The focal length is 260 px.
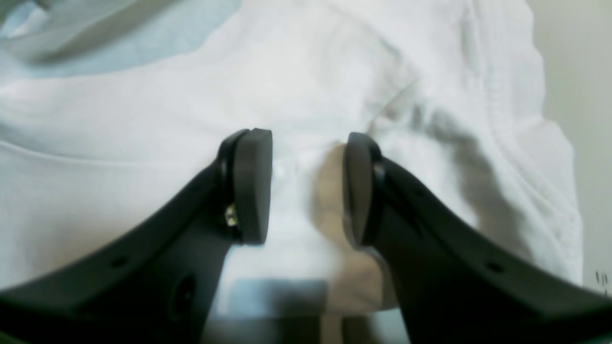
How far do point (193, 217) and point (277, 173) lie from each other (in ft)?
0.148

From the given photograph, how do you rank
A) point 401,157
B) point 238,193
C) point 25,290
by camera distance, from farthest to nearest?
point 401,157
point 238,193
point 25,290

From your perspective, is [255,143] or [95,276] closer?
[95,276]

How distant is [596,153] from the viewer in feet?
0.427

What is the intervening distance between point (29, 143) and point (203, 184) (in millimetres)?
84

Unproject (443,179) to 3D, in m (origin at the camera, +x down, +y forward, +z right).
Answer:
(0.003, 0.115, 0.060)

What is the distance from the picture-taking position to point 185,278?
69 mm

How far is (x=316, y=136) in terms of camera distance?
0.115m

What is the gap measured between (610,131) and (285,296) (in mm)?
182

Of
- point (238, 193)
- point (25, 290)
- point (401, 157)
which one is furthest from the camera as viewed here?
point (401, 157)

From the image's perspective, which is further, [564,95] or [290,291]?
[564,95]

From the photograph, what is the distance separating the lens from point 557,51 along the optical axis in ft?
0.466

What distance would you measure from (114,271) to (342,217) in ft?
0.251

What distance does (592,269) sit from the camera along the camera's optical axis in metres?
0.117

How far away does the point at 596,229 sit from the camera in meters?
0.122

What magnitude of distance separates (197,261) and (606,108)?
8.17 inches

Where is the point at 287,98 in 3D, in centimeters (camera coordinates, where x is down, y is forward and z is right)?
(-3.3, 11.7, -0.9)

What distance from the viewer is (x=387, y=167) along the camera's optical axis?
8.9 centimetres

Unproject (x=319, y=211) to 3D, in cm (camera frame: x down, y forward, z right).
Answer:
(1.6, 10.7, 0.5)

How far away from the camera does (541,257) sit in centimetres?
10.4

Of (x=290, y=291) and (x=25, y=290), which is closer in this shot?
(x=25, y=290)

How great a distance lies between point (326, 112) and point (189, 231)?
0.248 ft

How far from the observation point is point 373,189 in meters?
0.086
